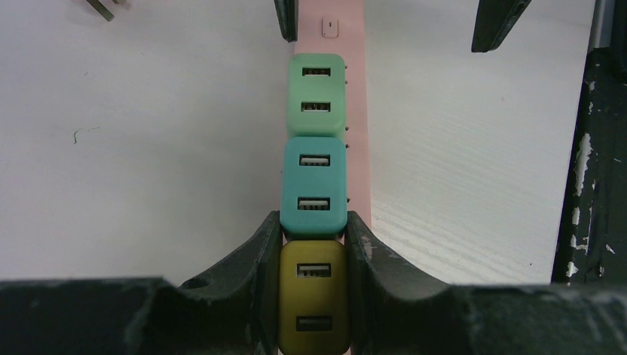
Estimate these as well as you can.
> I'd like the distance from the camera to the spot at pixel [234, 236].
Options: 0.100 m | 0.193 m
0.193 m
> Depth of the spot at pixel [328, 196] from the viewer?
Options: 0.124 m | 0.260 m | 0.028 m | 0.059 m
0.124 m
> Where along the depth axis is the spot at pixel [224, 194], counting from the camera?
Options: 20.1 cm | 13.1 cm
20.1 cm
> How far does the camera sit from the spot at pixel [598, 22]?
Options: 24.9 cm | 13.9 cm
24.9 cm
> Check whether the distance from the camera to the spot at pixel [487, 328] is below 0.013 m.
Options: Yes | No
No
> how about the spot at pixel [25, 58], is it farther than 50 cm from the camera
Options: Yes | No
No
